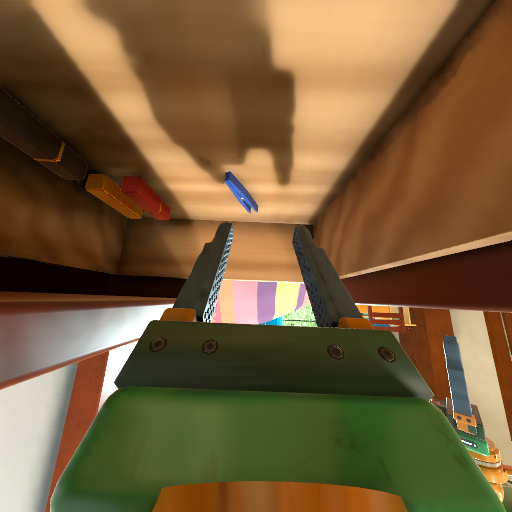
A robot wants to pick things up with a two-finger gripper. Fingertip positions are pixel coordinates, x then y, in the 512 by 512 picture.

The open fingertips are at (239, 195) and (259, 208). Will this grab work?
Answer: No

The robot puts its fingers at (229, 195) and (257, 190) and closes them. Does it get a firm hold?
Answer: Yes

